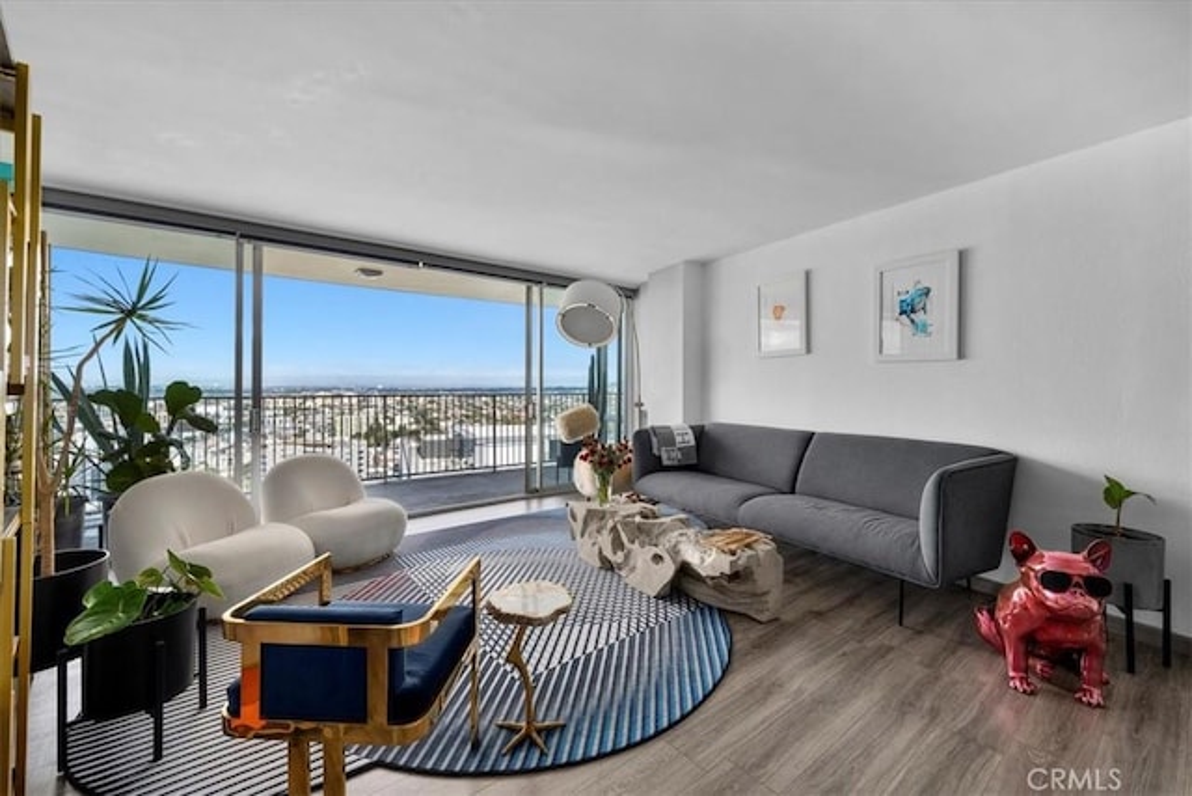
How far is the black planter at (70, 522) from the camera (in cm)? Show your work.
Endpoints: (72, 494), (66, 549)
Physical size ≈ 29.6 cm
Size in pixels = √((72 - 66)² + (549 - 494)²) = 55 px
Focal length ≈ 510 px
Depth = focal length · physical size / size in pixels = 510 · 29.6 / 55 = 274.5 cm
